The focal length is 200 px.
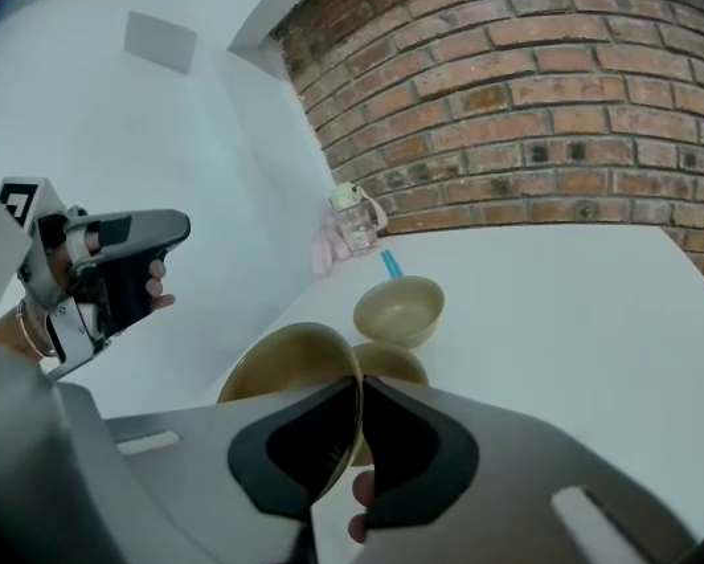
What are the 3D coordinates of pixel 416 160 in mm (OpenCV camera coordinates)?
(145, -278, 401)

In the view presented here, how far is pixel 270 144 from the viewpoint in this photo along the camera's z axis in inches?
16.68

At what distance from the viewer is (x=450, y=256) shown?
36.8 cm

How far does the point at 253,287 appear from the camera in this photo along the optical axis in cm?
43.6

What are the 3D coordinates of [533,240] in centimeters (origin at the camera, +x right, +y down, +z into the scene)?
(34.8, -8.0, 29.4)

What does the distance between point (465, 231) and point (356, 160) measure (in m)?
0.33

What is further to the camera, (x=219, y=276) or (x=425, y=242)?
(x=425, y=242)

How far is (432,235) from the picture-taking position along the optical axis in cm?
47.1

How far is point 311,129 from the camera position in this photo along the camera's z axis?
48.2cm

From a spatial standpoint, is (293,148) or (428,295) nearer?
(428,295)

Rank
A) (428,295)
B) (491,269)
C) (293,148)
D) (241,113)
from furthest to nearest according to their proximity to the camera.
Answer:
(293,148) → (241,113) → (491,269) → (428,295)

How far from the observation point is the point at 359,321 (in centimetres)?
25.3

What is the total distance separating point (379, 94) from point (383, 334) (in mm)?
496

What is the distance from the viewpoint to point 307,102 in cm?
43.6

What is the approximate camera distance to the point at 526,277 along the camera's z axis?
0.24 metres

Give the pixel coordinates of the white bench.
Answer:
(577,342)

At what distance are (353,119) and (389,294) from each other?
439 millimetres

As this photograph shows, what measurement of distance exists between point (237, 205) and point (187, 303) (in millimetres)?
239

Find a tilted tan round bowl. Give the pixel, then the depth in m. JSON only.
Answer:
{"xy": [278, 366], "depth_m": 0.147}
